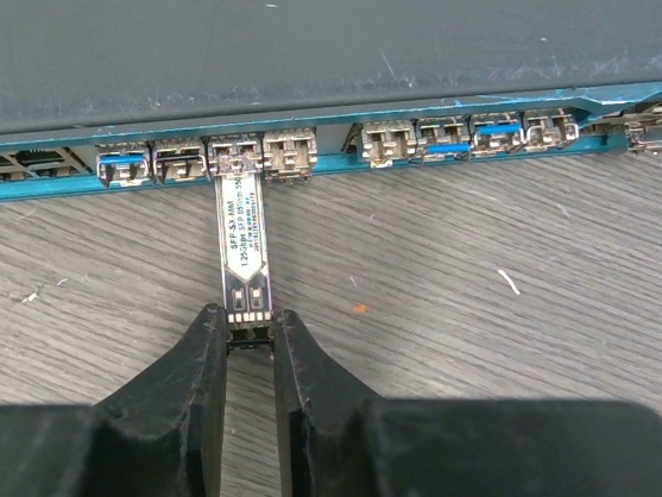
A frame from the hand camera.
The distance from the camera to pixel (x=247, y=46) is 12.2 centimetres.
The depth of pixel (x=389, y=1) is 13.0 centimetres.
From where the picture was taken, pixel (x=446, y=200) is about 17.1 centimetres away.
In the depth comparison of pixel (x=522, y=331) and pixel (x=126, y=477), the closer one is pixel (x=126, y=477).
